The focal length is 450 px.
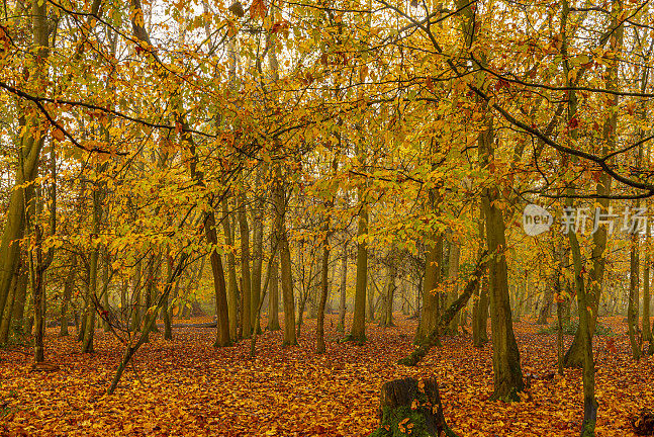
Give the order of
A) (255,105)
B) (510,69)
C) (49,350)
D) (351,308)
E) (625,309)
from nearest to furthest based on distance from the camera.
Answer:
(510,69)
(255,105)
(49,350)
(625,309)
(351,308)

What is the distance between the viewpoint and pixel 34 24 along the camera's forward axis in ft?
34.5

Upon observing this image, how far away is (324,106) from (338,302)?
5409 centimetres

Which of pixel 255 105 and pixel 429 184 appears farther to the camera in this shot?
pixel 255 105

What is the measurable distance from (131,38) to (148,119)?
179 centimetres

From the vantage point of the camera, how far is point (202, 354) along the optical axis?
12.6m

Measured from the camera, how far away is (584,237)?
27.9ft

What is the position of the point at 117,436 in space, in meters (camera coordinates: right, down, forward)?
(-2.61, 2.72, 5.75)

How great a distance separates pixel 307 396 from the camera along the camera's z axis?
27.1 feet

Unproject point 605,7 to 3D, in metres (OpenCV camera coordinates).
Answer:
(4.05, -3.06, 6.43)

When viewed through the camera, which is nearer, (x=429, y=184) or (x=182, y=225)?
(x=429, y=184)

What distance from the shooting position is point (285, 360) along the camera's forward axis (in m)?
11.7

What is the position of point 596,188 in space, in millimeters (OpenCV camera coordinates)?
(4763, -526, 7814)

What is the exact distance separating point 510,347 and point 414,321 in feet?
68.1

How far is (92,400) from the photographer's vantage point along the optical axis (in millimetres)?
7441

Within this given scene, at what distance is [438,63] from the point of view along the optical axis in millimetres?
4102

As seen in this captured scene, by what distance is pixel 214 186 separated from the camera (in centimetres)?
529

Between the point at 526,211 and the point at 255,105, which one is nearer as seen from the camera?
the point at 255,105

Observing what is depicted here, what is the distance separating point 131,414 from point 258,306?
9413 millimetres

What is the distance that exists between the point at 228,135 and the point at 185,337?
15.0 metres

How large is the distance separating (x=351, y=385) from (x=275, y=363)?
2.85 meters

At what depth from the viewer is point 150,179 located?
23.1 ft

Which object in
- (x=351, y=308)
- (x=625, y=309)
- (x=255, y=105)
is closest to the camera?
(x=255, y=105)
